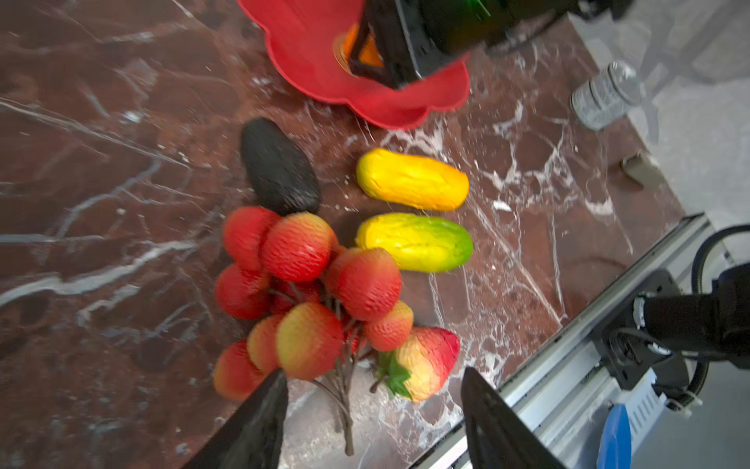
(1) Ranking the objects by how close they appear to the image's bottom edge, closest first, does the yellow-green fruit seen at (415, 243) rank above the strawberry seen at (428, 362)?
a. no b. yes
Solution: a.
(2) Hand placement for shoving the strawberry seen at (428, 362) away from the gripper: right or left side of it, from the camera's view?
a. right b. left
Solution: b.
